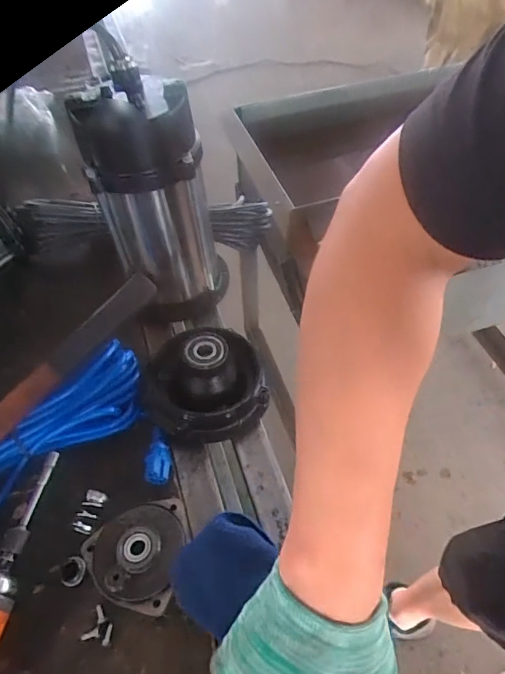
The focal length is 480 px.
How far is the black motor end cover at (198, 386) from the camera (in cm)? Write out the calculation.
Endpoints: (142, 387), (267, 387)
True span ≈ 13.5 cm
Span in the image = 267 − 142 = 125 px
Depth = focal length × true span / span in the image = 480 × 13.5 / 125 = 51.8 cm
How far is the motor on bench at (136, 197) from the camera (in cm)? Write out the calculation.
Endpoints: (106, 86), (172, 320)
True span ≈ 27.8 cm
Span in the image = √((172 − 106)² + (320 − 86)²) = 243 px
Depth = focal length × true span / span in the image = 480 × 27.8 / 243 = 54.9 cm
